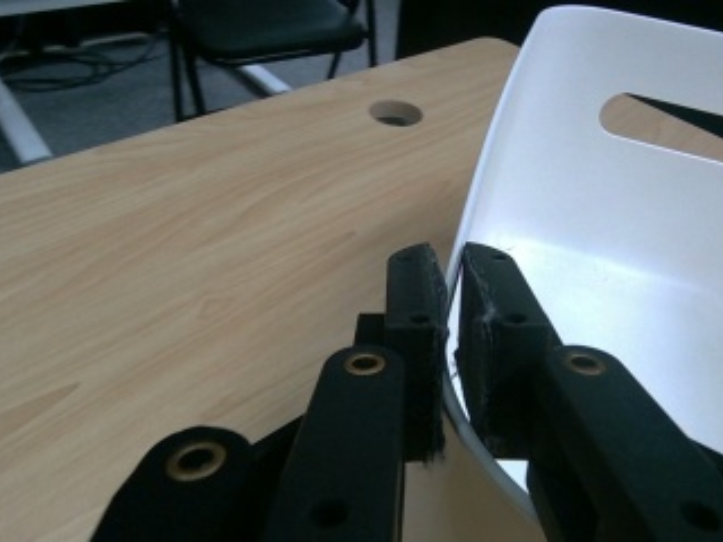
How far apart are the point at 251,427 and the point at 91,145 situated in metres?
1.470

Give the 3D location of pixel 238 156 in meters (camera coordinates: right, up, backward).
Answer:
(-0.094, 0.088, -0.384)

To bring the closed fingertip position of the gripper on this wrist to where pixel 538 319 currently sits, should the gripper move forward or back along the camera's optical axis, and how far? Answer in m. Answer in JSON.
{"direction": "back", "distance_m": 0.037}

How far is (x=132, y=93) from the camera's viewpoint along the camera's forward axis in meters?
1.660

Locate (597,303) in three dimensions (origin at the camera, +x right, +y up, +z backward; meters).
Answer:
(0.128, -0.018, -0.255)

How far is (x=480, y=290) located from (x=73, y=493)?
0.669 ft

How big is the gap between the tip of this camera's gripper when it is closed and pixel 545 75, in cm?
17.8

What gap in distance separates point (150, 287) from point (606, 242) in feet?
0.856

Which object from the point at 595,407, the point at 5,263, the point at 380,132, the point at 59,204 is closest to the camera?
the point at 595,407

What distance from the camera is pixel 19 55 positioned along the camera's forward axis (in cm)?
170.3

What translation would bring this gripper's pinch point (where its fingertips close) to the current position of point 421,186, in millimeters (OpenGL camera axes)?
(27, 71, -259)

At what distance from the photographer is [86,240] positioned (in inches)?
12.26

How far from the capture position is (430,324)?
0.079 meters

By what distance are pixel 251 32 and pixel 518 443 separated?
105.6cm

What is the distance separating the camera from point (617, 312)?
0.828 feet

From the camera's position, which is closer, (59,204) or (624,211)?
(624,211)

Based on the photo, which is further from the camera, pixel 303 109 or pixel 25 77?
pixel 25 77

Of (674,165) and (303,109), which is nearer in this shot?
(674,165)

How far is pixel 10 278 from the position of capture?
0.288m

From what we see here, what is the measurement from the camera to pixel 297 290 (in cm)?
29.1

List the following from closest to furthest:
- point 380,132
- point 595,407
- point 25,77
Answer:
1. point 595,407
2. point 380,132
3. point 25,77

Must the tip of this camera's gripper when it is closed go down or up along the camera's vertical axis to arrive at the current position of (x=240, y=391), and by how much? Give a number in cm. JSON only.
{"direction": "down", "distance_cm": 5.2}

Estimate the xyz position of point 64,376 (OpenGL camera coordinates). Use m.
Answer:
(-0.142, -0.051, -0.246)

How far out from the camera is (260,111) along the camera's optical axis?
434mm

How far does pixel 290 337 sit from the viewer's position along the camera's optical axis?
0.875ft

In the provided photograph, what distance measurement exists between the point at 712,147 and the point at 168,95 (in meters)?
1.624

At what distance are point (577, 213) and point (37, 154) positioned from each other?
1.481 metres
